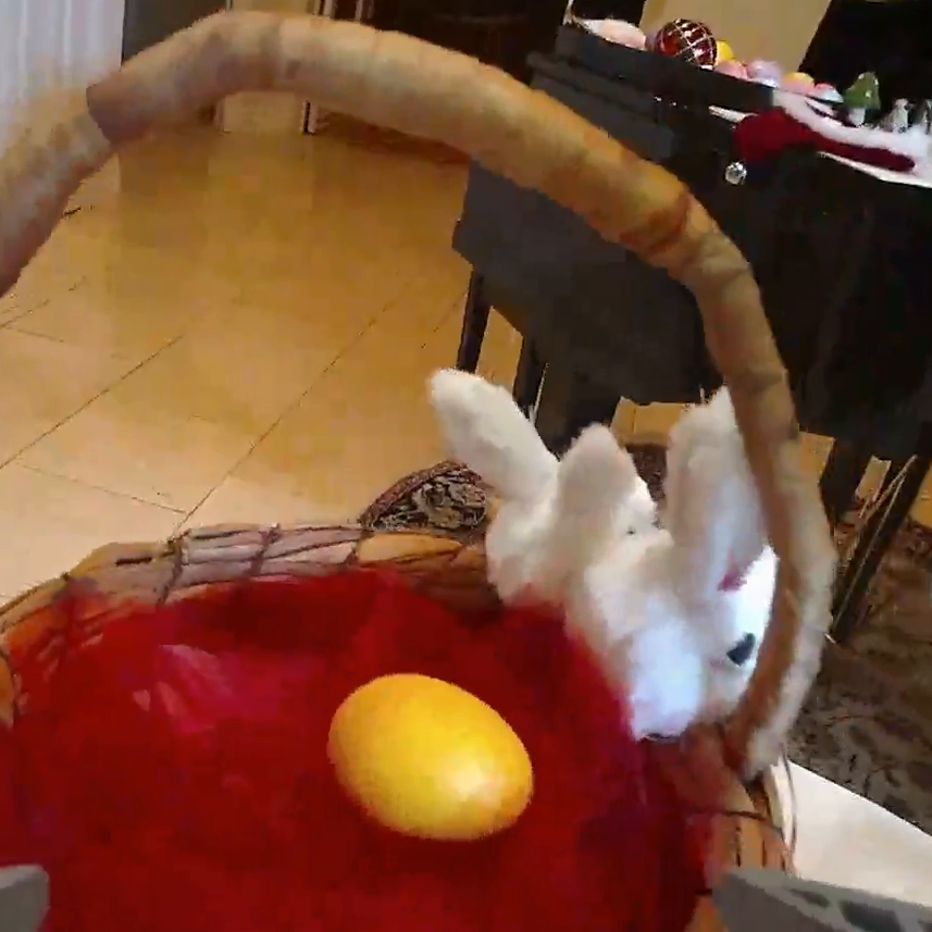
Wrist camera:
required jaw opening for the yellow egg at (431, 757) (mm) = 54
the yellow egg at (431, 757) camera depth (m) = 0.259
